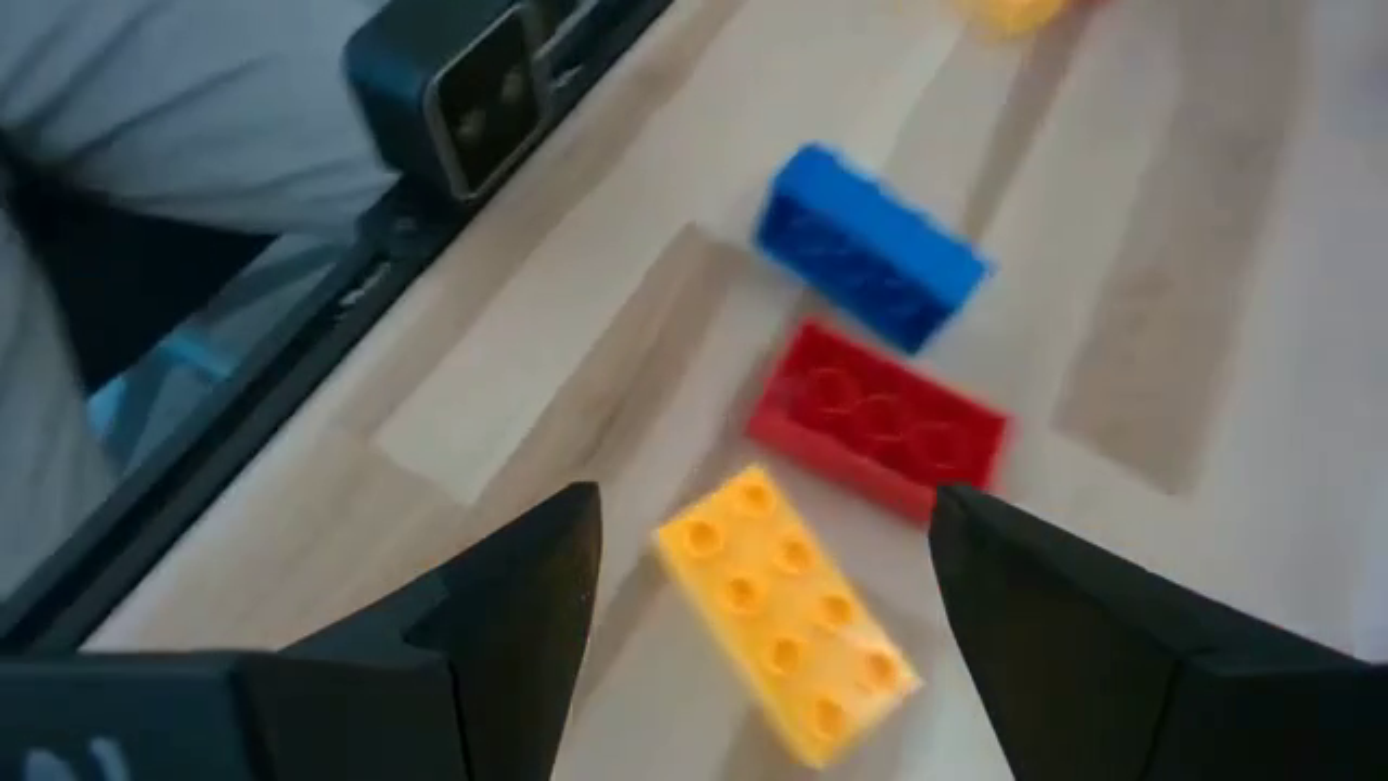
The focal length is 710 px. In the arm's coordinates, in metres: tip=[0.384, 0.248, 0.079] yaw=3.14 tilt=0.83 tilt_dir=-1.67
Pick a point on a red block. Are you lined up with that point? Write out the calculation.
Red block: pixel (881, 419)
Spot straight below the gripper: (723, 585)
Offset right in the picture ≈ 0.041 m
Offset up in the picture ≈ 0.042 m
Picture right, in the arm's axes = (cos(yaw), sin(yaw)) = (cos(3.14), sin(3.14)) = (-1.000, 0.002)
Picture up, in the arm's axes = (-sin(yaw), cos(yaw)) = (-0.002, -1.000)
Move = offset right × picture right + offset up × picture up = 0.041 × (-1.000, 0.002) + 0.042 × (-0.002, -1.000) = (-0.041, -0.042) m
Goal = tip + move = (0.384, 0.248) + (-0.041, -0.042) = (0.343, 0.206) m
Length of the move = √((-0.041)² + (-0.042)²) = 0.059 m
Lined up (within 0.02 m)? 0.059 ≥ 0.02, so no
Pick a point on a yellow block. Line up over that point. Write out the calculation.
Yellow block: pixel (786, 612)
Spot straight below the gripper: (723, 585)
Offset right in the picture ≈ 0.014 m
Offset up in the picture ≈ -0.006 m
Picture right, in the arm's axes = (cos(yaw), sin(yaw)) = (cos(3.14), sin(3.14)) = (-1.000, 0.002)
Picture up, in the arm's axes = (-sin(yaw), cos(yaw)) = (-0.002, -1.000)
Move = offset right × picture right + offset up × picture up = 0.014 × (-1.000, 0.002) + (-0.006) × (-0.002, -1.000) = (-0.014, 0.006) m
Goal = tip + move = (0.384, 0.248) + (-0.014, 0.006) = (0.370, 0.254) m
Length of the move = √((-0.014)² + 0.006²) = 0.015 m
Lined up before moving (within 0.02 m)? 0.015 < 0.02, so yes
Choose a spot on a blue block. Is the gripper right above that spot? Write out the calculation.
Blue block: pixel (872, 213)
Spot straight below the gripper: (723, 585)
Offset right in the picture ≈ 0.040 m
Offset up in the picture ≈ 0.097 m
Picture right, in the arm's axes = (cos(yaw), sin(yaw)) = (cos(3.14), sin(3.14)) = (-1.000, 0.002)
Picture up, in the arm's axes = (-sin(yaw), cos(yaw)) = (-0.002, -1.000)
Move = offset right × picture right + offset up × picture up = 0.040 × (-1.000, 0.002) + 0.097 × (-0.002, -1.000) = (-0.040, -0.097) m
Goal = tip + move = (0.384, 0.248) + (-0.040, -0.097) = (0.344, 0.151) m
Length of the move = √((-0.040)² + (-0.097)²) = 0.105 m
Lined up (within 0.02 m)? 0.105 ≥ 0.02, so no
